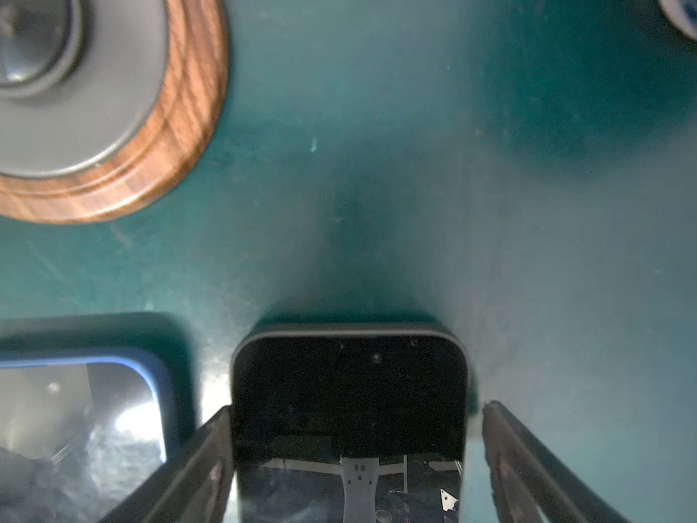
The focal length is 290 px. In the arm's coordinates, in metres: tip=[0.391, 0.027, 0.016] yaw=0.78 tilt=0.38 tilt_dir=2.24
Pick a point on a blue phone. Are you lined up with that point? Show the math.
Blue phone: at (46, 416)
Going straight down, the gripper lands at: (354, 421)
Offset right in the picture ≈ -0.089 m
Offset up in the picture ≈ 0.007 m
Picture right, in the arm's axes = (cos(yaw), sin(yaw)) = (cos(0.78), sin(0.78)) = (0.711, 0.703)
Picture up, in the arm's axes = (-sin(yaw), cos(yaw)) = (-0.703, 0.711)
Move = offset right × picture right + offset up × picture up = -0.089 × (0.711, 0.703) + 0.007 × (-0.703, 0.711) = (-0.068, -0.058) m
New position = tip + move = (0.391, 0.027) + (-0.068, -0.058) = (0.323, -0.031) m
Length of the move = √((-0.068)² + (-0.058)²) = 0.089 m
Lined up (within 0.02 m)? 0.089 ≥ 0.02, so no
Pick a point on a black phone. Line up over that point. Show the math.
Black phone: at (349, 385)
Going straight down, the gripper lands at: (354, 421)
Offset right in the picture ≈ -0.001 m
Offset up in the picture ≈ 0.014 m
Picture right, in the arm's axes = (cos(yaw), sin(yaw)) = (cos(0.78), sin(0.78)) = (0.711, 0.703)
Picture up, in the arm's axes = (-sin(yaw), cos(yaw)) = (-0.703, 0.711)
Move = offset right × picture right + offset up × picture up = -0.001 × (0.711, 0.703) + 0.014 × (-0.703, 0.711) = (-0.011, 0.009) m
New position = tip + move = (0.391, 0.027) + (-0.011, 0.009) = (0.380, 0.036) m
Length of the move = √((-0.011)² + 0.009²) = 0.014 m
Lined up to begin with (within 0.02 m)? 0.014 < 0.02, so yes
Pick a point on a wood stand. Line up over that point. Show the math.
Wood stand: at (145, 149)
Going straight down, the gripper lands at: (354, 421)
Offset right in the picture ≈ -0.058 m
Offset up in the picture ≈ 0.078 m
Picture right, in the arm's axes = (cos(yaw), sin(yaw)) = (cos(0.78), sin(0.78)) = (0.711, 0.703)
Picture up, in the arm's axes = (-sin(yaw), cos(yaw)) = (-0.703, 0.711)
Move = offset right × picture right + offset up × picture up = -0.058 × (0.711, 0.703) + 0.078 × (-0.703, 0.711) = (-0.096, 0.015) m
New position = tip + move = (0.391, 0.027) + (-0.096, 0.015) = (0.295, 0.042) m
Length of the move = √((-0.096)² + 0.015²) = 0.097 m
Lined up to begin with (within 0.02 m)? 0.097 ≥ 0.02, so no
